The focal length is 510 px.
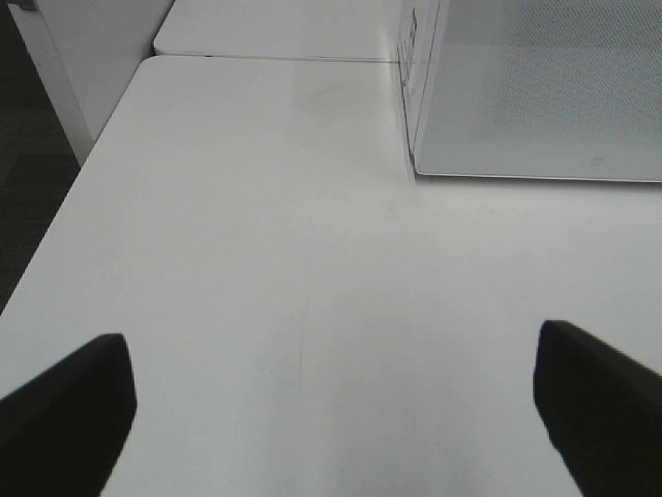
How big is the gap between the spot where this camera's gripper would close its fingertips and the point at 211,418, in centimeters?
28.0

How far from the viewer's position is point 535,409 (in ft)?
1.23

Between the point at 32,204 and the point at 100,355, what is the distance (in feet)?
5.49

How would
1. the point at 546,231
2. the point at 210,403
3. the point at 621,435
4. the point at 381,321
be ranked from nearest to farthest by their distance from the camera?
the point at 621,435, the point at 210,403, the point at 381,321, the point at 546,231

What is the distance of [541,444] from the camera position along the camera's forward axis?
357 mm

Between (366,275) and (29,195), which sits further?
(29,195)

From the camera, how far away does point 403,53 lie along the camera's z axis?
24.69 inches

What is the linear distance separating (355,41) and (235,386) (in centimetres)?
52.8

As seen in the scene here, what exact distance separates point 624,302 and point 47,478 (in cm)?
46.3

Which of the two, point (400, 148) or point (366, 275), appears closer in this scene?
point (366, 275)

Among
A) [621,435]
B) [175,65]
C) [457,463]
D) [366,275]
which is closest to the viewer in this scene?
[621,435]

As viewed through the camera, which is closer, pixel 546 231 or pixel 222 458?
pixel 222 458

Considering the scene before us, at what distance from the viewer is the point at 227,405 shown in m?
0.37

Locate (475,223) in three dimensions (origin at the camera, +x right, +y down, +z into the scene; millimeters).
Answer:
(143, -3, 499)

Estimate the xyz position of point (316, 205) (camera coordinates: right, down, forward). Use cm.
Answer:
(-1.3, -2.1, 51.2)

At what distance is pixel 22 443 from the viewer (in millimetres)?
80

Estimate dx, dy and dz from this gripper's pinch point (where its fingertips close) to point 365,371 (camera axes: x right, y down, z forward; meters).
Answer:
(0.028, 0.079, 0.271)

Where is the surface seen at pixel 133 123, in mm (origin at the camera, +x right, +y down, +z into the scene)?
(-227, -119, 599)

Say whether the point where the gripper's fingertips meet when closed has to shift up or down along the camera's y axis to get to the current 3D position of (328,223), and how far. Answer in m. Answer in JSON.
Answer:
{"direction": "up", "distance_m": 0.034}

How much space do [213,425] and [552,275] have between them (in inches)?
12.24

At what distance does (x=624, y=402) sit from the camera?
0.09 metres

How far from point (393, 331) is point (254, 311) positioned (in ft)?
0.38

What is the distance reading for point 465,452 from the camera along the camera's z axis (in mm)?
352

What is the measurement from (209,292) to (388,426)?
0.604 ft

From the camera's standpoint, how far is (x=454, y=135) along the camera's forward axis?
1.594 ft

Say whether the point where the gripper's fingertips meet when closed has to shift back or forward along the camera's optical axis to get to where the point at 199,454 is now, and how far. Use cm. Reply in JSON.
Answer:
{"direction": "forward", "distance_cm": 22.9}

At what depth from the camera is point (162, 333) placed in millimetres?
412
